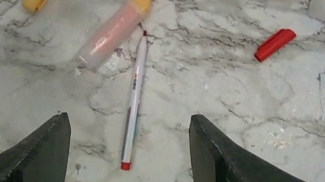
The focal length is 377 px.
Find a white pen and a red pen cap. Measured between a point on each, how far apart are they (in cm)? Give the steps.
White pen: pixel (135, 103), depth ≈ 36.2 cm
Red pen cap: pixel (274, 44), depth ≈ 35.5 cm
Gap across the image ≈ 14.3 cm
Depth gap = 36.2 - 35.5 = 0.7 cm
Distance = √(gap across the image² + depth gap²) = √(14.3² + 0.7²) = 14.3 cm
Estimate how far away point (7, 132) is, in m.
0.372
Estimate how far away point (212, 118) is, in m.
0.359
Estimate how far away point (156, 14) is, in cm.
37.8
